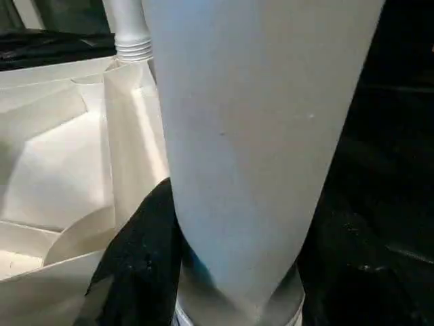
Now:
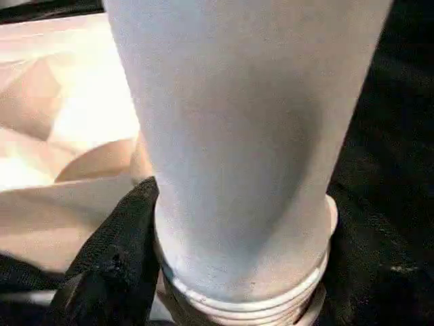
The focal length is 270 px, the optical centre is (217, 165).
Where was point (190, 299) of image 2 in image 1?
out of view
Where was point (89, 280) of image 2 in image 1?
on the gripper
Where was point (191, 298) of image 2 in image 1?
out of view
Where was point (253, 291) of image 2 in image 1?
out of view
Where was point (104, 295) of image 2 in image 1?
on the gripper
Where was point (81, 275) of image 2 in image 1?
on the gripper
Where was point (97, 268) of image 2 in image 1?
on the gripper
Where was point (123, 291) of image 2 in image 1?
on the gripper
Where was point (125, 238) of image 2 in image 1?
on the gripper
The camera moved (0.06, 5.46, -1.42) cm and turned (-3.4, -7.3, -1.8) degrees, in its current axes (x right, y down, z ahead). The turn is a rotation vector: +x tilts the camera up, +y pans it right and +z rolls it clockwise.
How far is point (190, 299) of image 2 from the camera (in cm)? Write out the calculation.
Match in image 1: out of view, so can't triangulate
Depth by eye ~ 7.4 cm
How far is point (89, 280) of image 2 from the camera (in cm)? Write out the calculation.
Match in image 1: it moves with the camera, so can't triangulate
Depth by eye ~ 5.9 cm
